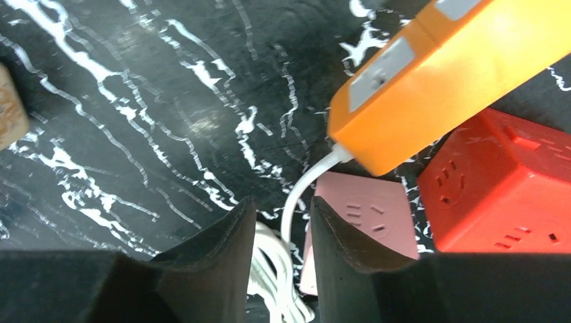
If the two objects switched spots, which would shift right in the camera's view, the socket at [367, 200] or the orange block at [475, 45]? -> the socket
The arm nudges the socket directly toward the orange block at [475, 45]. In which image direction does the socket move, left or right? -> right
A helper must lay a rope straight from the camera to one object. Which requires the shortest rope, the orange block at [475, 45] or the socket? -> the orange block
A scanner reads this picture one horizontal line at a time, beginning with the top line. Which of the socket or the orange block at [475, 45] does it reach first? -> the orange block
